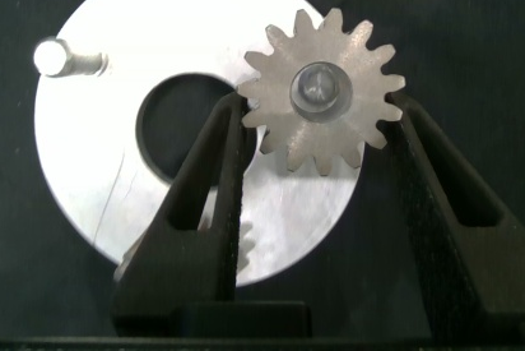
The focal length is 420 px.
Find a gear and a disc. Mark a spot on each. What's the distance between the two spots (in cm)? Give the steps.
Gear: at (320, 88), depth ≈ 10.3 cm
Disc: at (179, 17), depth ≈ 16.4 cm
Gap across the image ≈ 6.0 cm
Depth gap = 16.4 - 10.3 = 6.1 cm
Straight-line distance = sqrt(gap across the image^2 + depth gap^2) = sqrt(6.0^2 + 6.1^2) = 8.6 cm
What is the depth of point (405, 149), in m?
0.097
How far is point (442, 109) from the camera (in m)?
0.169
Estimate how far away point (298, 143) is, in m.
0.104
